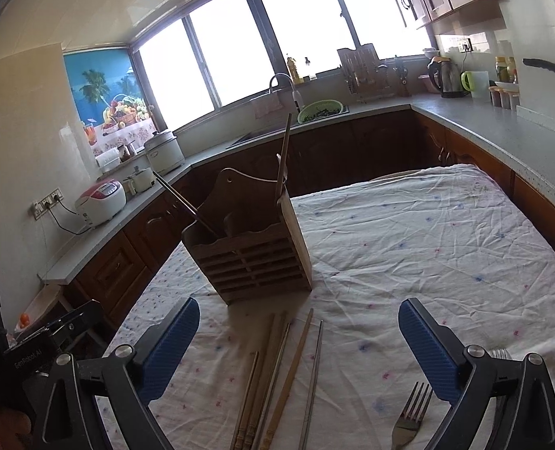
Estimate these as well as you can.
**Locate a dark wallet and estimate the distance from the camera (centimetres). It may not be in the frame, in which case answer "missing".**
missing

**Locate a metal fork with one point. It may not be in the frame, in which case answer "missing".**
407,423

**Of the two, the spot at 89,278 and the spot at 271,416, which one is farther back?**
spot at 89,278

